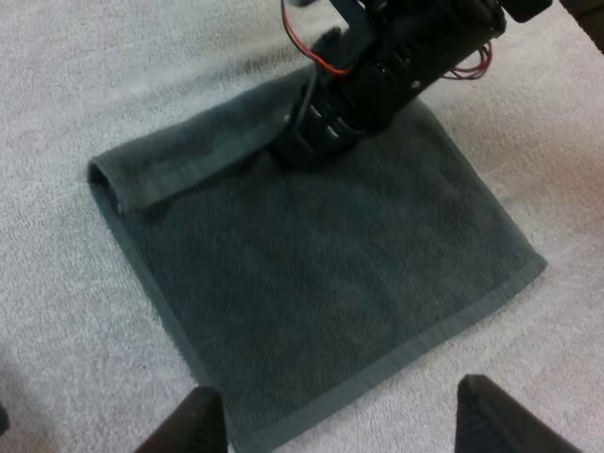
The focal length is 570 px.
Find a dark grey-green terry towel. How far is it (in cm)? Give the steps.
Location: (298, 287)
Edge pixels: (240, 96), (398, 370)
Size in pixels = sqrt((398 - 240)^2 + (370 - 96)^2) = 316 px
Real size: about 23.3 cm
Depth = focal length * real size / size in pixels = 570 * 23.3 / 316 = 42.0 cm
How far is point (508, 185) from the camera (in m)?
0.492
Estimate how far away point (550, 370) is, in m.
0.435
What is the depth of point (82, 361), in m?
0.341
